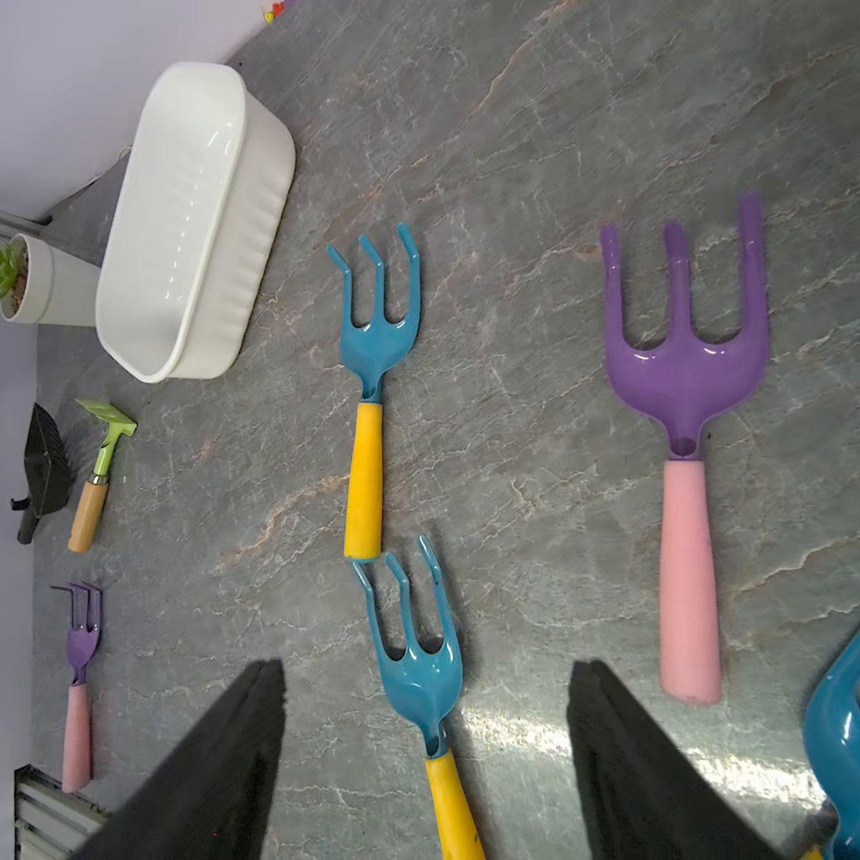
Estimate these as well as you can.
What's the move from fingertips to the purple three-pronged fork located at (x=688, y=374), per gripper axis? Give it in inches. Answer: The three-part move needed to put the fingertips on the purple three-pronged fork located at (x=688, y=374) is 5.1 inches right, 0.0 inches up and 6.2 inches forward.
